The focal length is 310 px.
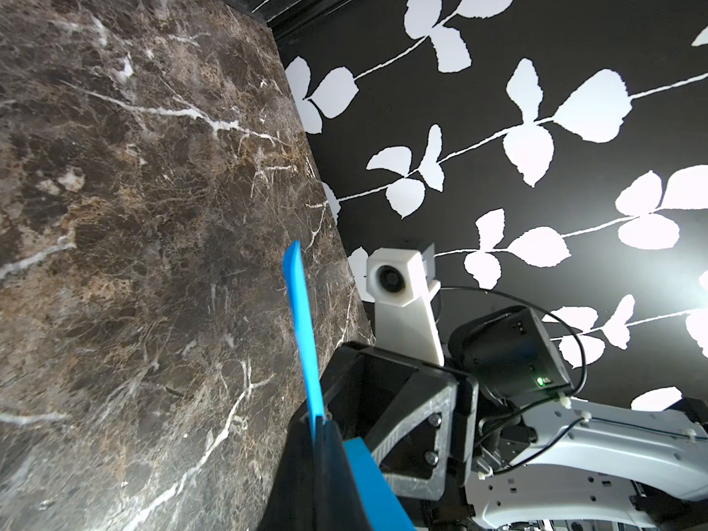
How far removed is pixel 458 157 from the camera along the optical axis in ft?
2.060

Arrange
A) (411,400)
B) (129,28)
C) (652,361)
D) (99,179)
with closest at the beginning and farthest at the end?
(411,400), (99,179), (129,28), (652,361)

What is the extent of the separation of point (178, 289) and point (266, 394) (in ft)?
0.450

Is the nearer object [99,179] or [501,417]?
[99,179]

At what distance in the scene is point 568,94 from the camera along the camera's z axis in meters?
0.562

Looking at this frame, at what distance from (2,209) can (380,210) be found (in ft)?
2.001

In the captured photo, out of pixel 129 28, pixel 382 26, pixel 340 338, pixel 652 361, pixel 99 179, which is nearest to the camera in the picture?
pixel 99 179

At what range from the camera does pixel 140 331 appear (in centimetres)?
19.3

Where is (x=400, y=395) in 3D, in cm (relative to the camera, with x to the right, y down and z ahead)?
(2.2, 6.1, 16.4)

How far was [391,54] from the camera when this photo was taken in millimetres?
579

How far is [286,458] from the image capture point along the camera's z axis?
77mm

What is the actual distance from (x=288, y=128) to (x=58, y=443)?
46.6 cm

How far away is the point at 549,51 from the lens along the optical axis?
54.3cm

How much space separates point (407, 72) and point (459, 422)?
1.895 feet

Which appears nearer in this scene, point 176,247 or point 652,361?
point 176,247

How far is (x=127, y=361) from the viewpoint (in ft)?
0.595

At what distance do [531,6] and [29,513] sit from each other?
0.762 meters

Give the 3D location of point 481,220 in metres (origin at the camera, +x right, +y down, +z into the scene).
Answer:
(0.253, -0.086, 0.666)

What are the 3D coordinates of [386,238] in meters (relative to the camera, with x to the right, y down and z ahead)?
(0.067, -0.057, 0.716)

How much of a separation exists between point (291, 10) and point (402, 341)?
0.604 m

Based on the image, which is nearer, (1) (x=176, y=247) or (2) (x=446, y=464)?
(2) (x=446, y=464)

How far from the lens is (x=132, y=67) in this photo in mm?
227

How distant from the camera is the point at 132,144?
214mm
